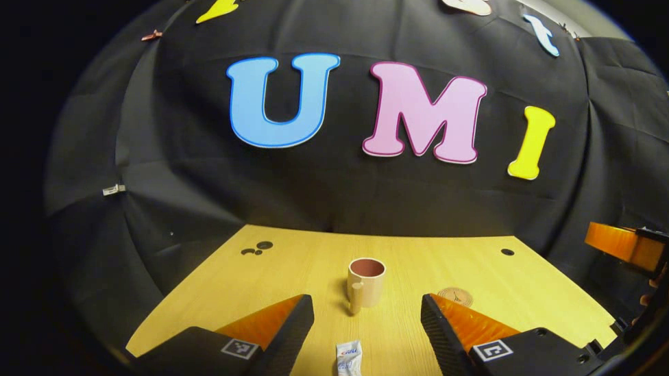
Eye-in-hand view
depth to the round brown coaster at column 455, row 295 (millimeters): 403
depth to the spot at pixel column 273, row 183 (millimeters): 679
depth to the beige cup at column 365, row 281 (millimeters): 374
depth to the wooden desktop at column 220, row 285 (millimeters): 435
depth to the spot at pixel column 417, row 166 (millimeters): 608
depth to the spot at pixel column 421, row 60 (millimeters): 481
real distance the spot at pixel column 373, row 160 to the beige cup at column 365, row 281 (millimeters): 381
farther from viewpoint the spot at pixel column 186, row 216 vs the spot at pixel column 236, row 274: spot at pixel column 186, row 216
